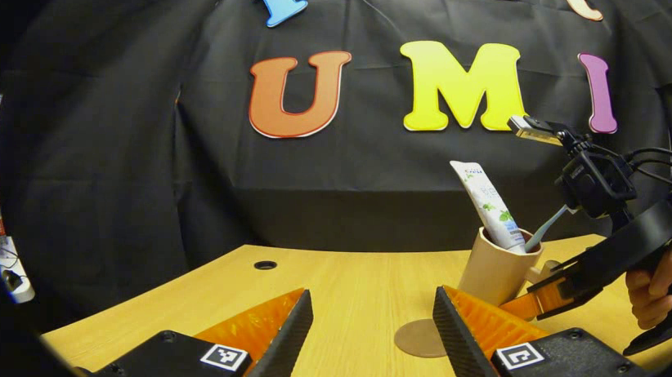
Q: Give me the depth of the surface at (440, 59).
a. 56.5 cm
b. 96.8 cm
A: a.
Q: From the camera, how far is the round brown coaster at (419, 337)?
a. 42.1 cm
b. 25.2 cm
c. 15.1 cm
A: b.
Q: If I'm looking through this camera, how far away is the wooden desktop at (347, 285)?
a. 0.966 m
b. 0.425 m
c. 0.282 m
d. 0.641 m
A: b.
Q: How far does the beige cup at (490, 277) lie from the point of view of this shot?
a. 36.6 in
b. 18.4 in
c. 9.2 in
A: c.
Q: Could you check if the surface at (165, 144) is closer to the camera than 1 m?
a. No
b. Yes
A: b.
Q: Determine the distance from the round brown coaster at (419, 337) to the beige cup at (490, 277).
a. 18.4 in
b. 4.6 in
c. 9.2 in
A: b.
